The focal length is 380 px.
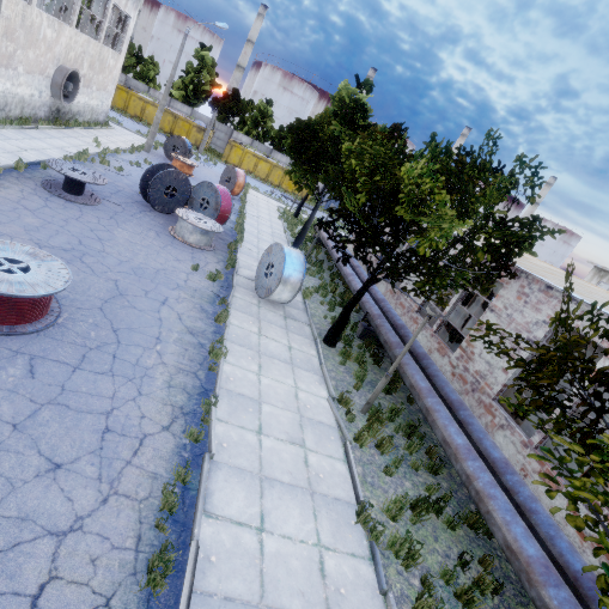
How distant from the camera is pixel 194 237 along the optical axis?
1505 centimetres

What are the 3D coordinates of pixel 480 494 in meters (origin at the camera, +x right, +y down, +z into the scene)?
(3.34, 3.62, 7.78)

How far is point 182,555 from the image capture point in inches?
199

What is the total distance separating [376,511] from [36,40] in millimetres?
24095

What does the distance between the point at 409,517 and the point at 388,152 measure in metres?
8.46

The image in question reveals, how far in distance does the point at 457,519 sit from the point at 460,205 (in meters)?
6.96

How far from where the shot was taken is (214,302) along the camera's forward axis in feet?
38.6

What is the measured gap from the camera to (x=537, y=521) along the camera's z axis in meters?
7.77

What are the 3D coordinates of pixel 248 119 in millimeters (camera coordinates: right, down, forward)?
(-7972, -26084, 51941)

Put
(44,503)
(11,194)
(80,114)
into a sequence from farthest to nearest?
(80,114)
(11,194)
(44,503)

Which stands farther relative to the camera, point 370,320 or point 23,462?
point 370,320

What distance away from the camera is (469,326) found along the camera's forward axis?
19.8 m

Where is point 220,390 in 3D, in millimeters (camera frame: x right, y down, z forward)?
(-1835, 1840, 8282)

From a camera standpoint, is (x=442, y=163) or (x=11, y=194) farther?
(x=11, y=194)

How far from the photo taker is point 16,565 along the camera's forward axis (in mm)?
4090

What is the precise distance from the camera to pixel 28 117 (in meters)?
19.2

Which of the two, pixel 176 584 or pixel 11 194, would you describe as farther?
pixel 11 194

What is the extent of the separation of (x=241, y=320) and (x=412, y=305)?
1003cm

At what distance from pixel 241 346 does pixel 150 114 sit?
137ft

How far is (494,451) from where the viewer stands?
30.3 feet

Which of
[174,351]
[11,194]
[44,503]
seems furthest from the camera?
[11,194]

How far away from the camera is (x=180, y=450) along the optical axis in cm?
643

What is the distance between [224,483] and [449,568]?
4103 mm
